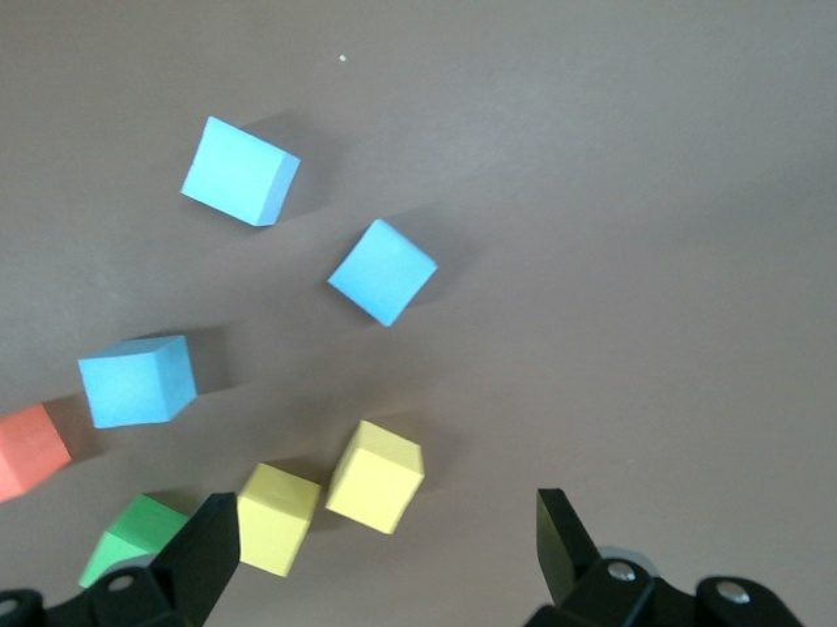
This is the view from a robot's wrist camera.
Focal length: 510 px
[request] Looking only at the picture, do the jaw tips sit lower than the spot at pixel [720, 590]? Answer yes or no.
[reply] no
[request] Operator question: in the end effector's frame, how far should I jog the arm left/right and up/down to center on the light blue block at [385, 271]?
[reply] 15 millimeters to the left; 67 millimeters up
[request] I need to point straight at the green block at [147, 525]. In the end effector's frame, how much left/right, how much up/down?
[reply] 238 millimeters to the left; 166 millimeters down
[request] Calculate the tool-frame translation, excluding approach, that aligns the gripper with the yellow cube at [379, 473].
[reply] 22 millimeters to the left; 102 millimeters down
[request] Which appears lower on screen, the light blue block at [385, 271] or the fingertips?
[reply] the fingertips
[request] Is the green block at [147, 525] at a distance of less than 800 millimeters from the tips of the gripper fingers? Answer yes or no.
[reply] yes
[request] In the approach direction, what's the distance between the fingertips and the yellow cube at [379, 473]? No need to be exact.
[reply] around 250 millimeters
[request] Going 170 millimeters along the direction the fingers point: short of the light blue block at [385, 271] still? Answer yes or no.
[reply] yes
